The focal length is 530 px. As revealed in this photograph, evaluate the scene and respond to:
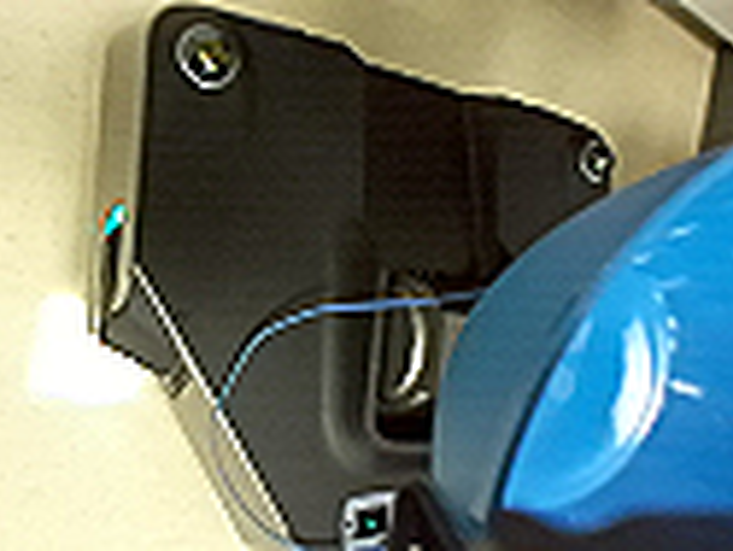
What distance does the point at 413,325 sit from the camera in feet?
1.559

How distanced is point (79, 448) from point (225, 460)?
346 mm

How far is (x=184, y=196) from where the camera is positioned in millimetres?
472

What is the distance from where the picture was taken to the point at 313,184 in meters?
0.529

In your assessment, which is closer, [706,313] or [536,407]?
[536,407]

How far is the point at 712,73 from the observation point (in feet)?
4.557

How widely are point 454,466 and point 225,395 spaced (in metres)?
0.345

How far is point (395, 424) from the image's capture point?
0.535 meters

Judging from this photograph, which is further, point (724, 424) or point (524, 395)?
point (724, 424)

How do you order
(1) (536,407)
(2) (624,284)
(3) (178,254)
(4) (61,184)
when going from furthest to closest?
(4) (61,184)
(3) (178,254)
(2) (624,284)
(1) (536,407)

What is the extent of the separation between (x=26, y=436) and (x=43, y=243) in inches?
10.21

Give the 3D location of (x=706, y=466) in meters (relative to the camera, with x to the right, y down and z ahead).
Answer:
(0.112, 0.063, 0.182)

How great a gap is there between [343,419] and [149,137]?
12.38 inches

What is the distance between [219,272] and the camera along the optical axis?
47.7cm

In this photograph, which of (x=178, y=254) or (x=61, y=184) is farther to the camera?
(x=61, y=184)

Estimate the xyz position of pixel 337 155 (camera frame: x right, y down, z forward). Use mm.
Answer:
(-31, -123, 545)

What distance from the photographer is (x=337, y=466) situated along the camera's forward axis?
51.5 centimetres

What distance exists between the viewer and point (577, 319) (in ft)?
0.447

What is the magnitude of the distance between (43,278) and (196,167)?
0.349 meters

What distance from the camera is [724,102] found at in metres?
1.366

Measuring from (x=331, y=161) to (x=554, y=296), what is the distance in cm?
41.9

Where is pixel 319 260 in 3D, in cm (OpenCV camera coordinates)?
(-4.7, -1.4, 52.1)

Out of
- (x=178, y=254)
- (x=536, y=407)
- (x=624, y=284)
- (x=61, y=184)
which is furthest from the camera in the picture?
(x=61, y=184)
